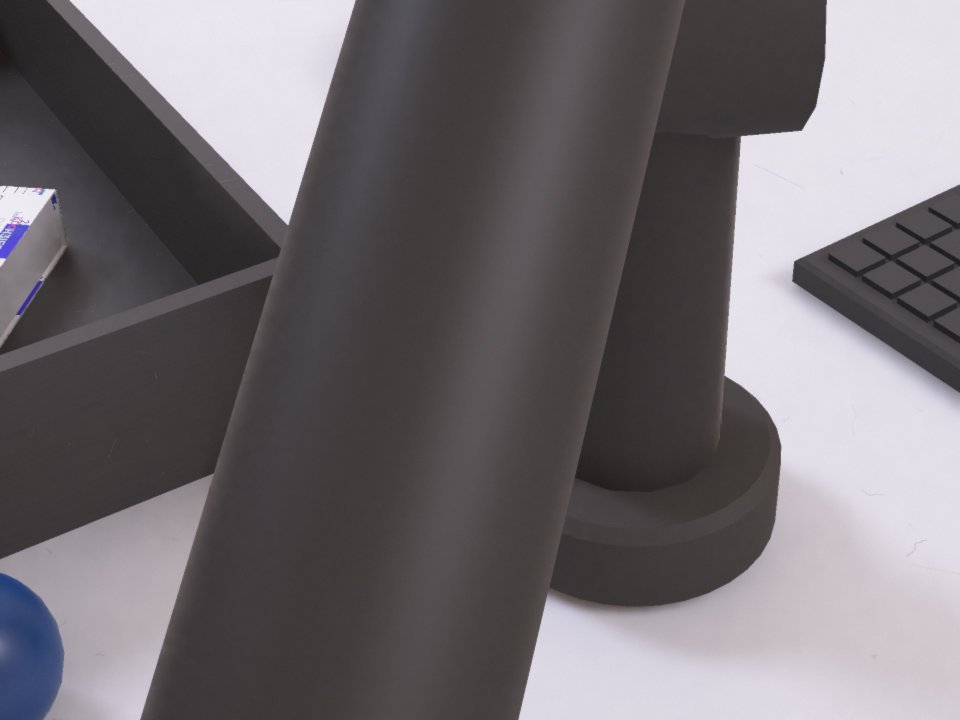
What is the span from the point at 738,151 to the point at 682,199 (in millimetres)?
28

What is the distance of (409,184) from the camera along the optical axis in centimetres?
26.8

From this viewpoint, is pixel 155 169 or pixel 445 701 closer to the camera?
pixel 445 701

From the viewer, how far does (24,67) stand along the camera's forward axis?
841mm

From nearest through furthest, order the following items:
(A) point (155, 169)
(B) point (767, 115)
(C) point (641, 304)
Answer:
(B) point (767, 115)
(C) point (641, 304)
(A) point (155, 169)

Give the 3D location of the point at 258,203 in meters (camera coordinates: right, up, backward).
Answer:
(-0.081, 0.057, -0.614)

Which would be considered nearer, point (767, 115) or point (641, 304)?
point (767, 115)

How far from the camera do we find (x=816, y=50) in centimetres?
44.2

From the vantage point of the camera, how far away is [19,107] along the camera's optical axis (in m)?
0.83

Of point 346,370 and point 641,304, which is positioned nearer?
point 346,370

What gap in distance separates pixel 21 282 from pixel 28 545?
0.15 m

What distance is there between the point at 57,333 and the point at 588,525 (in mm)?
258

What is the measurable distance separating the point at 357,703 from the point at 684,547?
30.1cm

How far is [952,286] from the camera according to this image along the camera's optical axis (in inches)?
25.86

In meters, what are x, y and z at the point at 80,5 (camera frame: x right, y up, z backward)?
(-0.219, 0.194, -0.921)

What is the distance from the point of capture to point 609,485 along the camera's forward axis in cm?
54.3

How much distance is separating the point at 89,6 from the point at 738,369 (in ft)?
1.51

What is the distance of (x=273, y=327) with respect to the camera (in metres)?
0.27

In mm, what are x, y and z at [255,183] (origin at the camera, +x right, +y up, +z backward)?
(-103, 81, -768)

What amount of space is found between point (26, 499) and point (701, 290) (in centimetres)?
24.1

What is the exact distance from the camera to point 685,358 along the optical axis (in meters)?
0.51

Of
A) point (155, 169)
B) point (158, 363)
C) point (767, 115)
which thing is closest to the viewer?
point (767, 115)

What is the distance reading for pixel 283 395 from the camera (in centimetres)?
26.3
